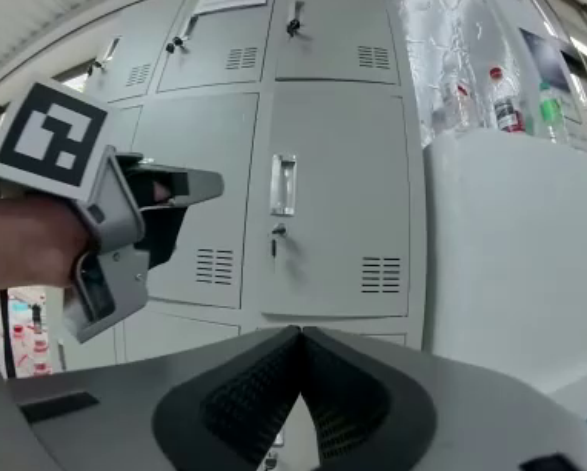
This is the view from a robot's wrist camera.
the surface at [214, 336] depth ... 39.6 centimeters
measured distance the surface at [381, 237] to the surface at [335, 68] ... 35.3 centimeters
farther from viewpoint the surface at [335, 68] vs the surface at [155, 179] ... The surface at [335, 68]
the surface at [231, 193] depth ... 40.7 centimeters
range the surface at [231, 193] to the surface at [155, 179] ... 25.7 centimeters
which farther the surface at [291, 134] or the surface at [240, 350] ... The surface at [291, 134]
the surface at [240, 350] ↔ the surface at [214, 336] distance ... 35.8 centimeters
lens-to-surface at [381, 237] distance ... 37.5 centimeters
